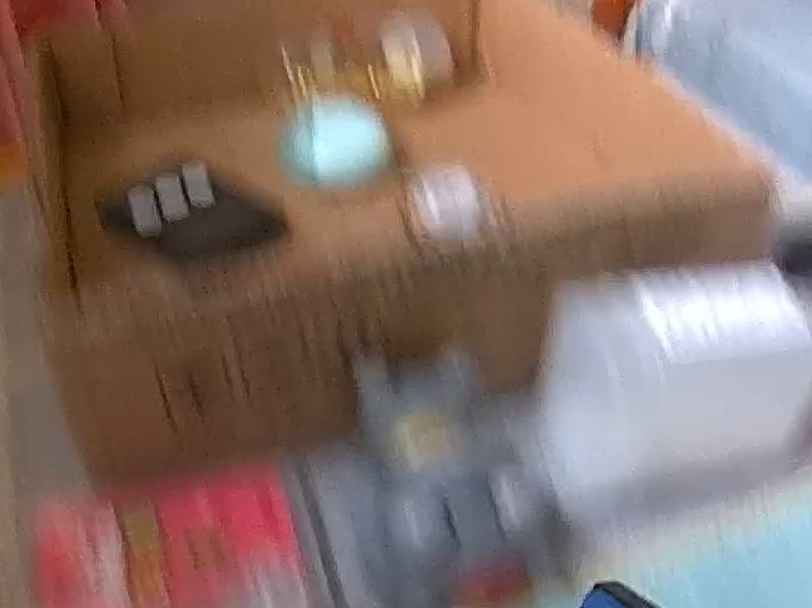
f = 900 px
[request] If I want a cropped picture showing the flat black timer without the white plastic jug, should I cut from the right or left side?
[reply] right
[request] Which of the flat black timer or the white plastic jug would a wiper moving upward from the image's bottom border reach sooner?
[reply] the white plastic jug
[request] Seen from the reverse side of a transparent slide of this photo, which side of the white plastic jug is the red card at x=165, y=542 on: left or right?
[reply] right
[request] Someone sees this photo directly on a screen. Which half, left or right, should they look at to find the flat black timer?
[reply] left
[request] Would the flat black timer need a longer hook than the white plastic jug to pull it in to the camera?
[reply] yes
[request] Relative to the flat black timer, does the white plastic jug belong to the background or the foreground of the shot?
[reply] the foreground
